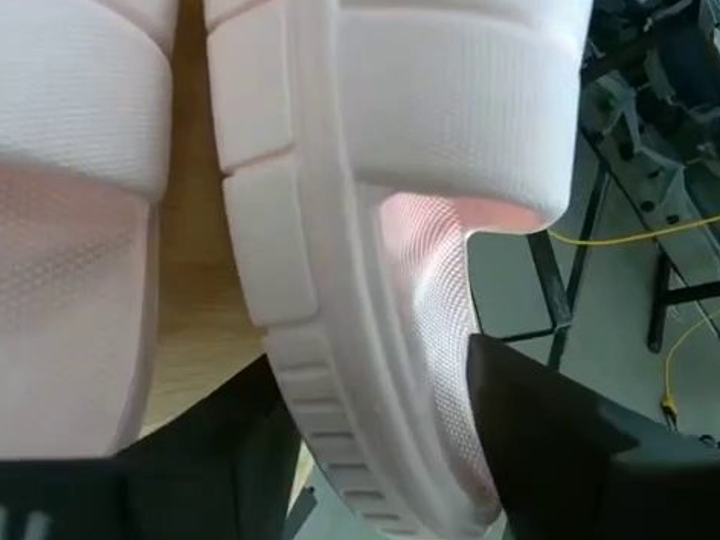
Q1. what depth is the surface at [569, 235] at
(Unit: metres)
A1. 2.51 m

Q2. distance camera the surface at [635, 98]
(Unit: metres)
A2. 3.05 m

Q3. What's the camera depth reading for the surface at [318, 444]? (Unit: metres)
A3. 0.09 m

Q4. 0.2 m: is the surface at [479, 406] farther than that from the camera?
A4. No

Q5. What is the distance between the camera and the surface at [321, 287]? (Unit: metres)
A5. 0.08 m

Q6. At what distance from the camera does the surface at [676, 93] appear? (Unit: metres)
A6. 2.82 m

